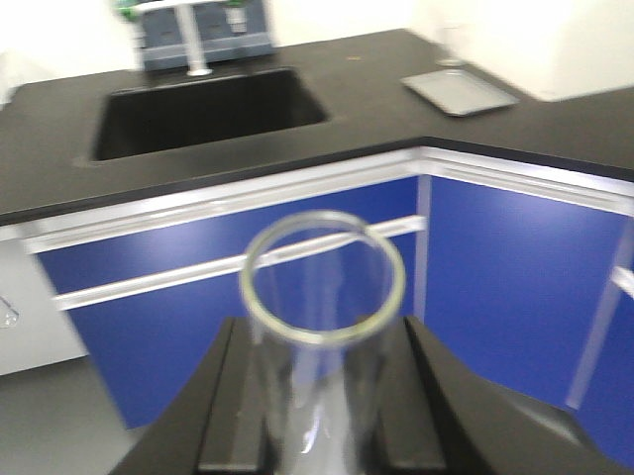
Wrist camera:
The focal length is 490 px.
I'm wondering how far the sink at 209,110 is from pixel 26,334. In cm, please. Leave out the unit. 77.3
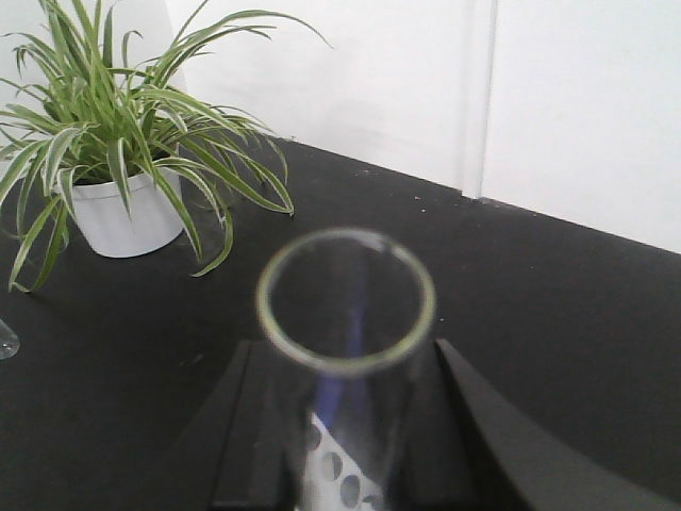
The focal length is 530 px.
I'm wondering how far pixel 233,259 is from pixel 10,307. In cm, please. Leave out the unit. 28.5
